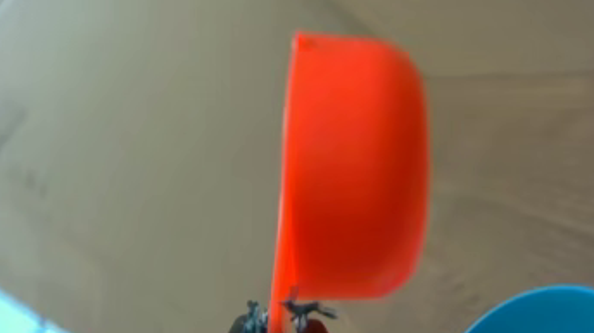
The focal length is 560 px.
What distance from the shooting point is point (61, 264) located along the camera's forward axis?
100.6cm

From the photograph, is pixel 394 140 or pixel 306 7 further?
pixel 306 7

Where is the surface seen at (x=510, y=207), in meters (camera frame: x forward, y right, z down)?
(0.565, 0.214, 0.041)

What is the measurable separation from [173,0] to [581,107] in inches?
27.04

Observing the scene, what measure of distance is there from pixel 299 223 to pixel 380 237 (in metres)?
0.016

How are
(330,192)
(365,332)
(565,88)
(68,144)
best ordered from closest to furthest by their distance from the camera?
(330,192)
(565,88)
(365,332)
(68,144)

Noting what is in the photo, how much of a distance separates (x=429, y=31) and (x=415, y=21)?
0.024 metres

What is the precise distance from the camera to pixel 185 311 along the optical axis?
1.055 m

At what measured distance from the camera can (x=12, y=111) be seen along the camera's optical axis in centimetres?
95.7

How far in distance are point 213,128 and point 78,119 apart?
0.234m

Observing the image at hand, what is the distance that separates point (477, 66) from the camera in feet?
2.502

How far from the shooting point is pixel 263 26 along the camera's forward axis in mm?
998

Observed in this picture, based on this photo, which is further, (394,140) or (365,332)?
(365,332)

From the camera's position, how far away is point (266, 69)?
1.012m

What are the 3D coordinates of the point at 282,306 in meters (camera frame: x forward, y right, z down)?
(0.093, -0.002, 0.023)

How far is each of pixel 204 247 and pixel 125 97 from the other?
1.010ft

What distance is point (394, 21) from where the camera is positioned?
809 mm

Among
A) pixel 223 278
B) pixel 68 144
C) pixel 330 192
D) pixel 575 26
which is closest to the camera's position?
pixel 330 192

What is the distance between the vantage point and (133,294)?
3.397 feet

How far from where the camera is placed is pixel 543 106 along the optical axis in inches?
24.58

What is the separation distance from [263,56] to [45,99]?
1.267ft

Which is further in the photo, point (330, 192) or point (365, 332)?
point (365, 332)

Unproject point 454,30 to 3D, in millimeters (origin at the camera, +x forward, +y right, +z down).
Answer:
(697, 199, -172)
